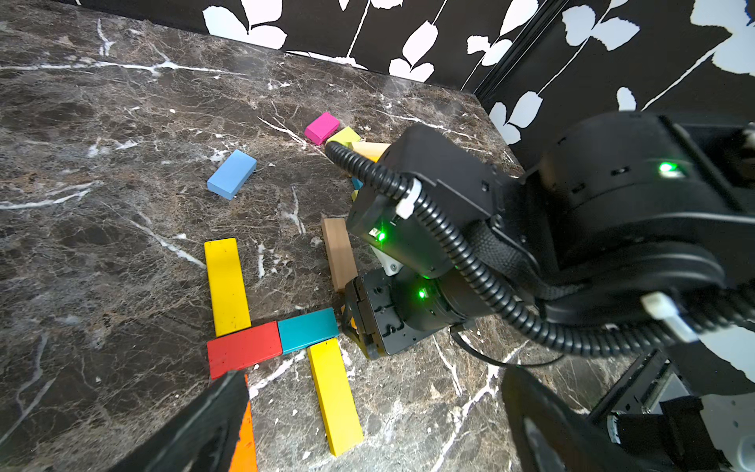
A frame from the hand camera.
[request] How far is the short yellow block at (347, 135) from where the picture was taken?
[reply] 0.444 metres
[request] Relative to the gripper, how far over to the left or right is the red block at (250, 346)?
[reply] 0.111 metres to the left
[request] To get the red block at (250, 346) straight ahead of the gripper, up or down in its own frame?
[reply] down
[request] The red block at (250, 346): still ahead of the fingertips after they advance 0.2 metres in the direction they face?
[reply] no
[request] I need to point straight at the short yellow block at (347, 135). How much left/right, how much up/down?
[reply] 0.039 metres to the left / 0.019 metres up
